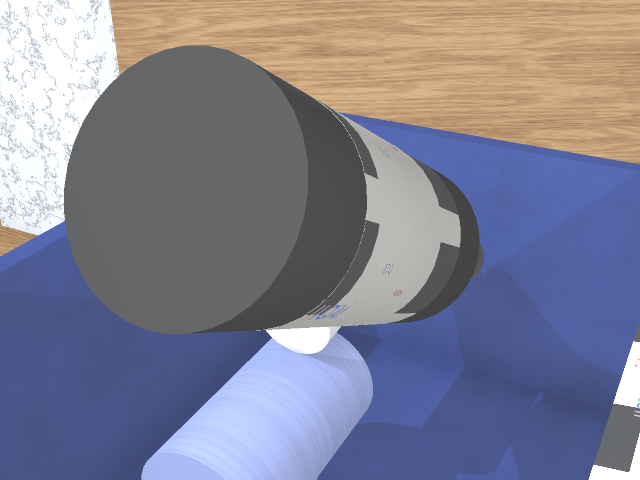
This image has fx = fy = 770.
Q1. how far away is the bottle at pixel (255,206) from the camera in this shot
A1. About 19.2 cm

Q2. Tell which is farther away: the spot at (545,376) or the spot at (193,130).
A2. The spot at (545,376)

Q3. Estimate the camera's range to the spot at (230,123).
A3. About 19.7 cm

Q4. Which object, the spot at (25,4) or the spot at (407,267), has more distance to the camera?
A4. The spot at (25,4)

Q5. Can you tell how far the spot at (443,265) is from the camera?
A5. About 30.6 cm

